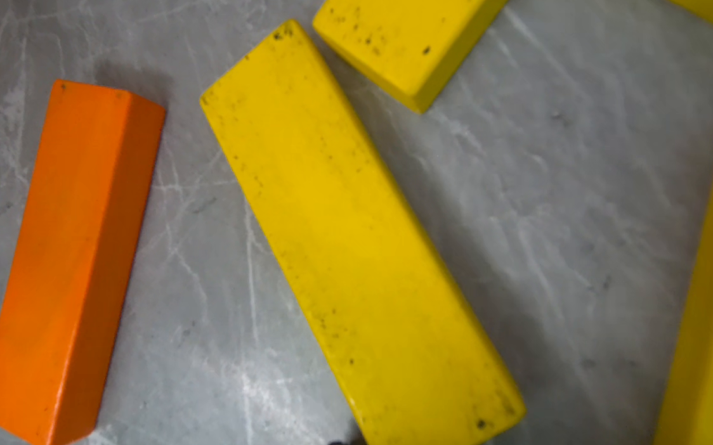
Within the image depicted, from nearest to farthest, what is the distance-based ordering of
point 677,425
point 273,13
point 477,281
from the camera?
point 677,425
point 477,281
point 273,13

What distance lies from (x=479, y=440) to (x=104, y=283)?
0.328 feet

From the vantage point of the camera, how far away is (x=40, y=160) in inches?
4.63

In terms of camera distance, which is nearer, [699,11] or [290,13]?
[699,11]

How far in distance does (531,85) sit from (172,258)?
0.329ft

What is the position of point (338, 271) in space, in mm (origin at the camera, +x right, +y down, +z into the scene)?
(-4, 10, 90)

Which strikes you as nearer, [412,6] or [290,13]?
[412,6]

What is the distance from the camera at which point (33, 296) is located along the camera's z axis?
0.114m

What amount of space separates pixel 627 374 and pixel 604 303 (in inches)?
0.53

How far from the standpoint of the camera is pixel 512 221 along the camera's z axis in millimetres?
94

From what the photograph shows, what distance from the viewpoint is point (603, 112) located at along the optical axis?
91 millimetres

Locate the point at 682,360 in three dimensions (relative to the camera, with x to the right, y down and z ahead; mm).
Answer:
(59, 23, 78)

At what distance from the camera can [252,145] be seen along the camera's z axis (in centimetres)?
9.8

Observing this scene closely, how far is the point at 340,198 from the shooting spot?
9.0 cm

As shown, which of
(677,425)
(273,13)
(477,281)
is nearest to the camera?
(677,425)

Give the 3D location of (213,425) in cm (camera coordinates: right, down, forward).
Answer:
(-3.7, 4.9, 11.0)

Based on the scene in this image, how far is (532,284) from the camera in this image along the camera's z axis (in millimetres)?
91

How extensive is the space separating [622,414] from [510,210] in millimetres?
43

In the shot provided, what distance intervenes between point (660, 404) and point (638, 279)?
22mm

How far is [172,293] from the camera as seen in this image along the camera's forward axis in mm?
117

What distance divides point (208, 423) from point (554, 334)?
0.286 feet

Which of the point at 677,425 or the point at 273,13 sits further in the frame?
the point at 273,13

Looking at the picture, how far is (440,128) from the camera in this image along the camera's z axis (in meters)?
0.100
